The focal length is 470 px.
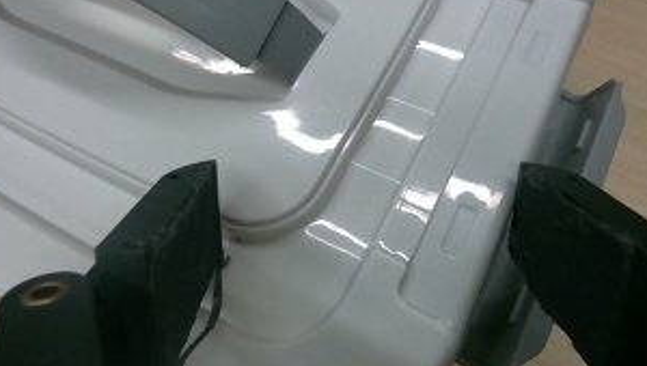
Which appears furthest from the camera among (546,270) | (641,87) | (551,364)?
(641,87)

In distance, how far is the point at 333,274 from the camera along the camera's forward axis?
93 millimetres

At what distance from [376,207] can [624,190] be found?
193 millimetres

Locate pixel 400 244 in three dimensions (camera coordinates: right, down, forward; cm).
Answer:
(1.5, 1.2, 9.2)

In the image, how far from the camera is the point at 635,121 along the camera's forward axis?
246mm

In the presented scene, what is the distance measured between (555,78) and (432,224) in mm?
43

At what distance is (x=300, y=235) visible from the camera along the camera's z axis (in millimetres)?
98

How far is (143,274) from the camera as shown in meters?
0.064

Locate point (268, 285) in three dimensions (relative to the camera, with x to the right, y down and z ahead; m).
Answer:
(-0.011, 0.020, 0.094)

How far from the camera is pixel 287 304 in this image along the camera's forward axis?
0.092m

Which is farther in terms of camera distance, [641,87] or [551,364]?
[641,87]

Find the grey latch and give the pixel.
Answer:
[585, 134]

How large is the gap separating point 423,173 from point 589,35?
23.8cm

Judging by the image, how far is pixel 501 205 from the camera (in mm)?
92

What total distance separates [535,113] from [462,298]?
0.043 metres

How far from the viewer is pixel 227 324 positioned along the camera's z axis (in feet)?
0.301

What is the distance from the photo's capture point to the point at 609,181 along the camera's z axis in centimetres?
23.5

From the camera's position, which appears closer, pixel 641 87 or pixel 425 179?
pixel 425 179

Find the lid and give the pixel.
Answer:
(300,106)
